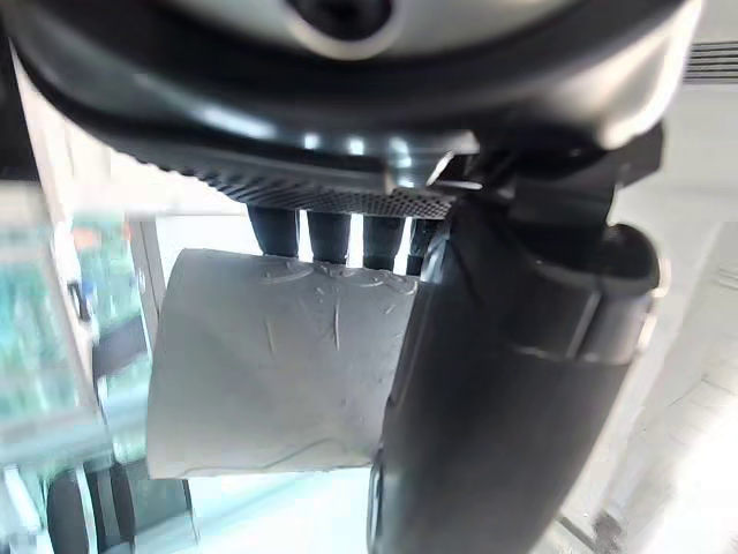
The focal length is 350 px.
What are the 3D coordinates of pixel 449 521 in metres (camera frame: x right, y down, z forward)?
(0.013, 0.046, 0.070)

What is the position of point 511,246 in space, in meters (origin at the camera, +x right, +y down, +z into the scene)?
(0.019, -0.006, 0.051)

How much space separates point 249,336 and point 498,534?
0.244 feet

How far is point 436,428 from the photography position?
0.07 meters

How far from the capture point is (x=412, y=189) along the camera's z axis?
73 mm

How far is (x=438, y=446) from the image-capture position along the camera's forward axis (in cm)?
6.6

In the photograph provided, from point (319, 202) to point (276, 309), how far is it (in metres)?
0.03

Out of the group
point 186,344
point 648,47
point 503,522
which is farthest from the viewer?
point 186,344

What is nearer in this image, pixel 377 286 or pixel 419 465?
pixel 419 465

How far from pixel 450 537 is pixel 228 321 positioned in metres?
0.07

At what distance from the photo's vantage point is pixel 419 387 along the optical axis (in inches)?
2.64

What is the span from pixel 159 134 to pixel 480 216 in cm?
5.1

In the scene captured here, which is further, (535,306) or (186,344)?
(186,344)

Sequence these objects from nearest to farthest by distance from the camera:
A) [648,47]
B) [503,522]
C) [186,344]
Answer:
[648,47]
[503,522]
[186,344]

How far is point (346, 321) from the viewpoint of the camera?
0.335 ft

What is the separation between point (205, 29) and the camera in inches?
1.71

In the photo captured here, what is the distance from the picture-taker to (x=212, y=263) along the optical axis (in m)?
0.10

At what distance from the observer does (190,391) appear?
3.49 inches

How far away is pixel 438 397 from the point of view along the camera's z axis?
2.53 inches

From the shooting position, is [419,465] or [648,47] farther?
[419,465]

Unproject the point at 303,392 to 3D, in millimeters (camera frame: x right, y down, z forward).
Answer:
(-22, 28, 96)

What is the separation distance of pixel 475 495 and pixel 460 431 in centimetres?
1.4

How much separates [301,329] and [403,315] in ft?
0.10
